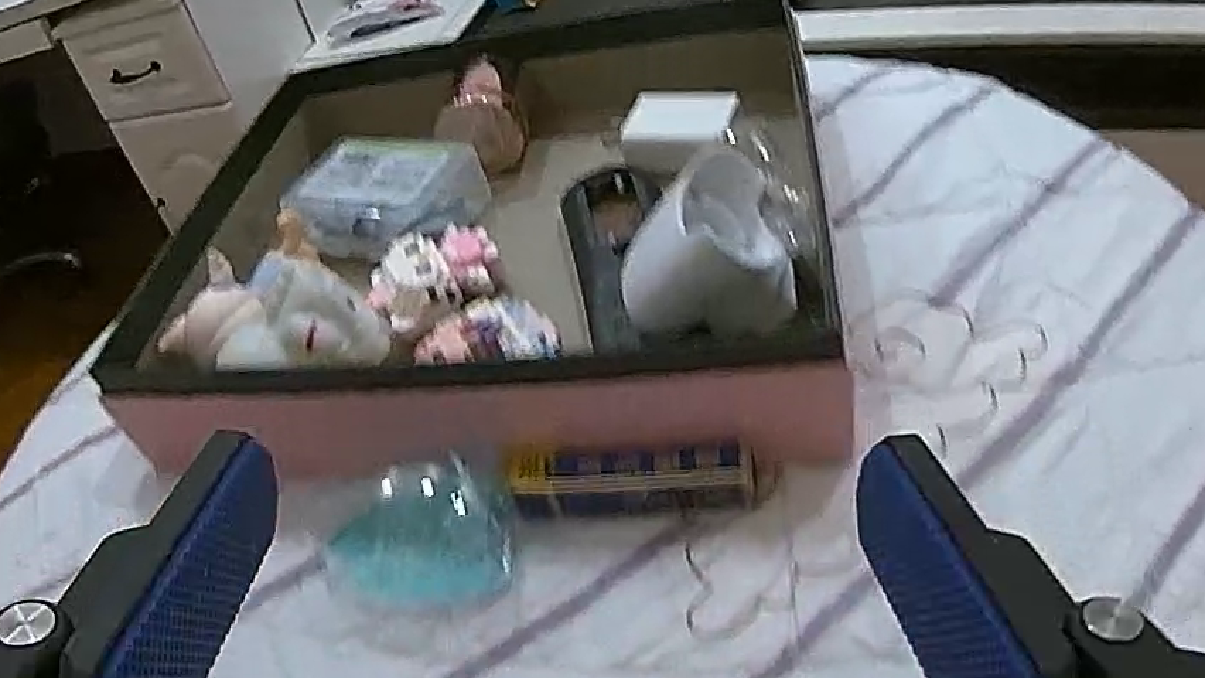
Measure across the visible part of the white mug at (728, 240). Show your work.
Physical span: about 5.3 cm
Opposite edges: (629, 248), (785, 236)
Span in pixels = sqrt((785 - 629)^2 + (248 - 236)^2) = 156 px
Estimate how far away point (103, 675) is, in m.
0.065
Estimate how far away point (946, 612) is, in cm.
8.3
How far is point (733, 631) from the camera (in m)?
0.228
